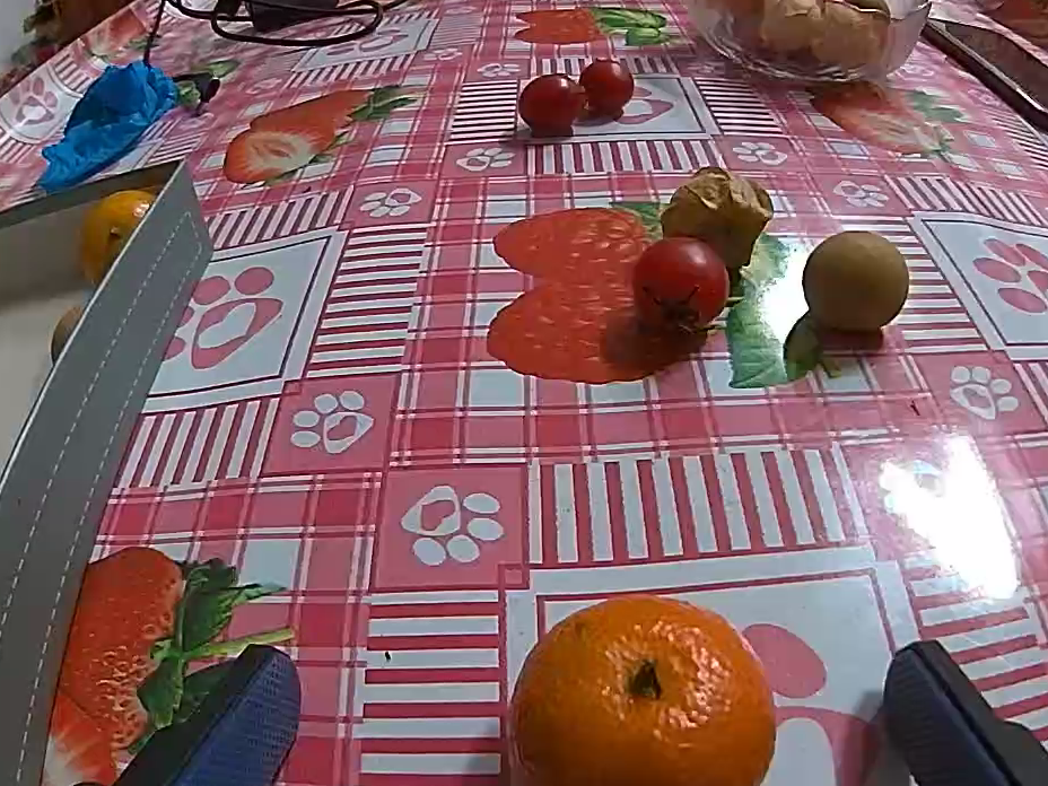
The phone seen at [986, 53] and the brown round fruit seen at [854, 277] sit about 32.1 cm from each other.
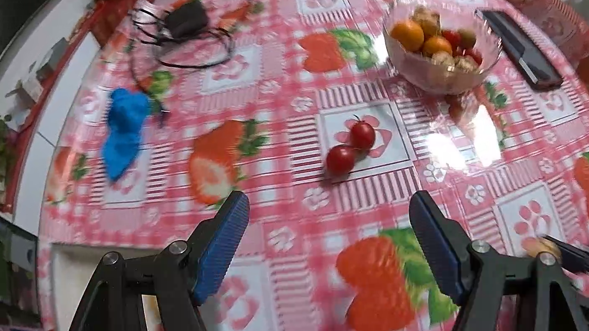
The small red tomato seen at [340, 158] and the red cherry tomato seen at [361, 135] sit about 2.6 cm from each other.
